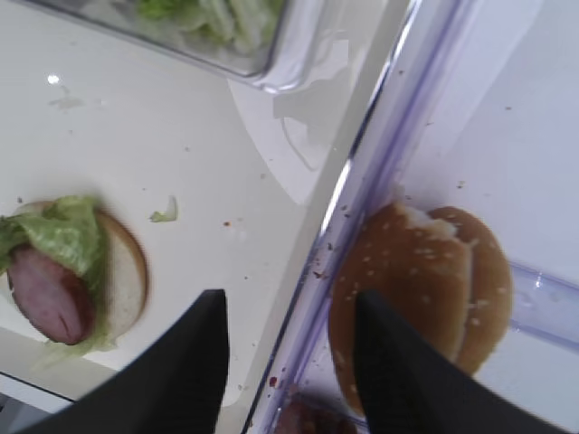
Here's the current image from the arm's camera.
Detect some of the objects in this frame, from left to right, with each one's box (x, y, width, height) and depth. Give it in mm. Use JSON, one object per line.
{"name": "shredded green lettuce", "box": [0, 196, 113, 168], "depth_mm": 217}
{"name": "small lettuce piece", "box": [0, 217, 28, 58], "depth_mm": 216}
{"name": "brown sausage patty", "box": [8, 245, 88, 100], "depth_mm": 233}
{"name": "small lettuce piece", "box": [9, 196, 97, 82], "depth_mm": 217}
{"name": "brown bread bun", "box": [14, 202, 134, 139], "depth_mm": 250}
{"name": "clear plastic bin", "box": [20, 0, 306, 93], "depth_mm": 182}
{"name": "shredded green lettuce", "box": [137, 0, 147, 54], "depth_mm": 166}
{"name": "small lettuce piece", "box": [149, 195, 29, 27], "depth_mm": 241}
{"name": "small lettuce piece", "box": [174, 1, 35, 32], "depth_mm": 170}
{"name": "small lettuce piece", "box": [199, 0, 36, 43], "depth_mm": 167}
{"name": "small lettuce piece", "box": [230, 0, 48, 52], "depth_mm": 164}
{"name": "clear plastic bin", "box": [252, 1, 327, 432], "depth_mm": 207}
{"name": "brown bread bun", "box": [328, 203, 143, 211], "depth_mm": 148}
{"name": "brown bread bun", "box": [429, 207, 84, 167], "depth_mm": 150}

